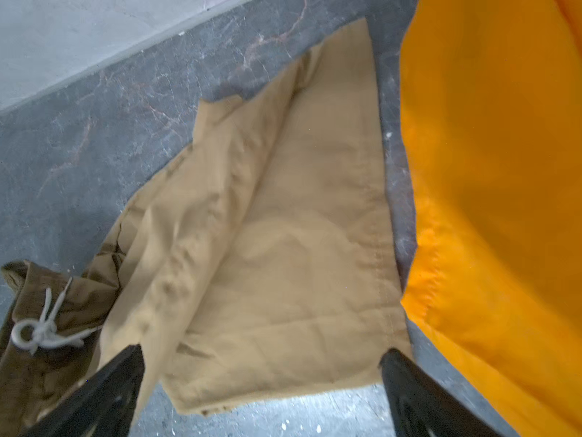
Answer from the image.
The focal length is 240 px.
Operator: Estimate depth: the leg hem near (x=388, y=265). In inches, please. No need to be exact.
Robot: About 9 inches.
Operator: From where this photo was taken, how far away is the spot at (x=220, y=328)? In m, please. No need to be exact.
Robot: About 0.24 metres.
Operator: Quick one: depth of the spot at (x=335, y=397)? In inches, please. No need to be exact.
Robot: About 9 inches.
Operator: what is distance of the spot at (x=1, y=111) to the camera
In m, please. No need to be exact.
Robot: About 0.40 metres.
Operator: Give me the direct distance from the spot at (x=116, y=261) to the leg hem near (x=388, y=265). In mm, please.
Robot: About 318 millimetres.
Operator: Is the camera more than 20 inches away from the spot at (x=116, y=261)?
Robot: No.
